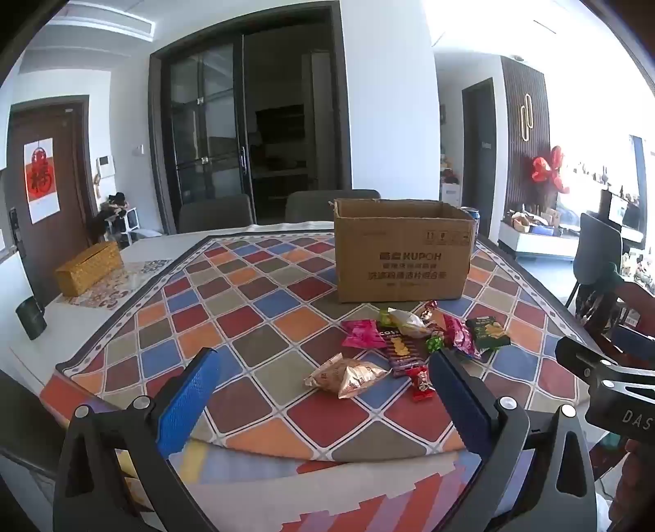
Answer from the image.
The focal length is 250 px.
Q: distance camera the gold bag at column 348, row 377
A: Approx. 24 cm
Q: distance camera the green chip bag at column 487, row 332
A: Approx. 29 cm
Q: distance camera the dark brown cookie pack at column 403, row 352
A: Approx. 31 cm
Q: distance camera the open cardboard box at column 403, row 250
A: Approx. 38 cm
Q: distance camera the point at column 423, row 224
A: Approx. 35 cm
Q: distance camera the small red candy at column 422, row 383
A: Approx. 25 cm
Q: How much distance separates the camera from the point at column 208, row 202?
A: Approx. 103 cm
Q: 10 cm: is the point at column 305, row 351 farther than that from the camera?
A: Yes
